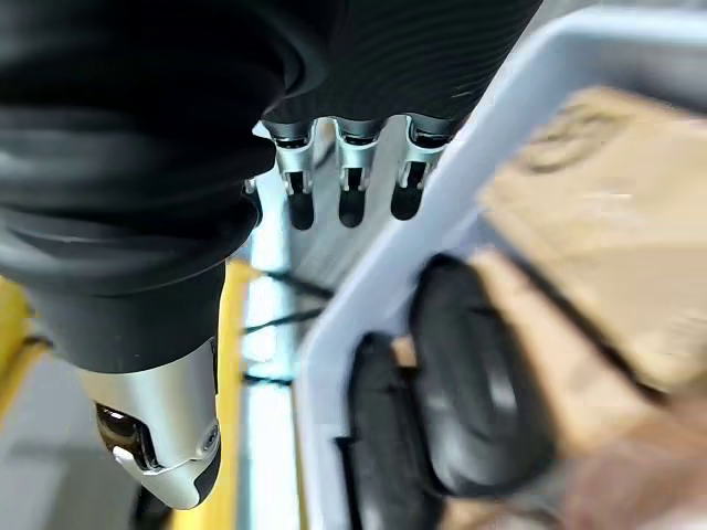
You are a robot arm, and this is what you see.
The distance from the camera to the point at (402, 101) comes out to 9.3 cm.
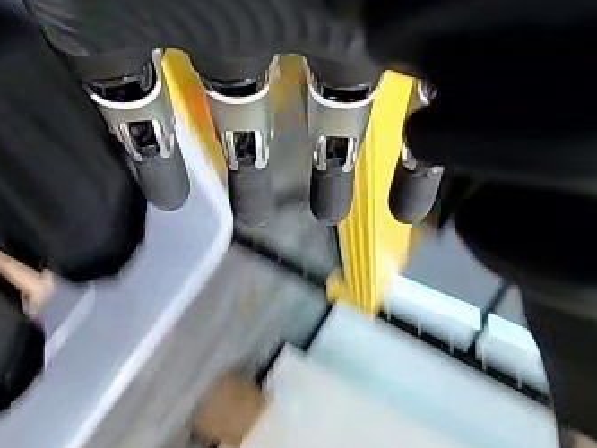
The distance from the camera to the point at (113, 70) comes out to 11.6 cm.
